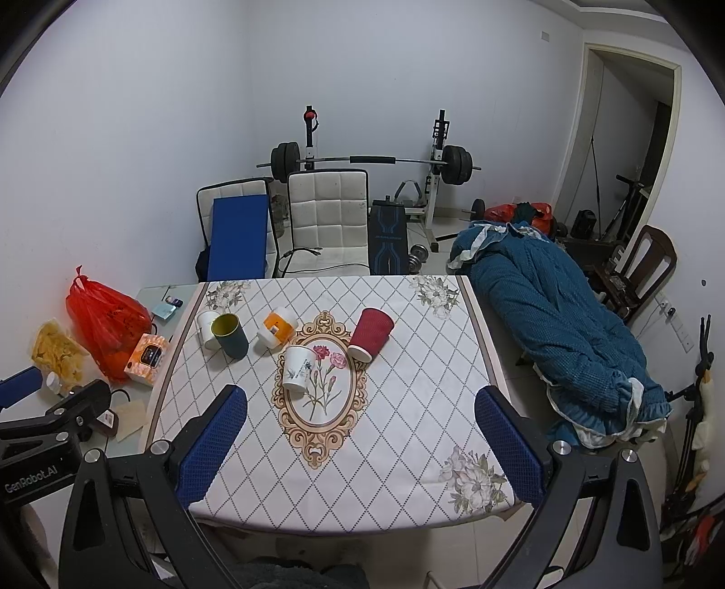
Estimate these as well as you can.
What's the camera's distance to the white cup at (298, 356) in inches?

23.4 inches.

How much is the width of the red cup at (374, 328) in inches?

3.0 inches.

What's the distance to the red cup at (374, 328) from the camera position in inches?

25.3 inches.

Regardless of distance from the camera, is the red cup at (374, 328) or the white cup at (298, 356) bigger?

The red cup.

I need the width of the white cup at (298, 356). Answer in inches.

2.4 inches.

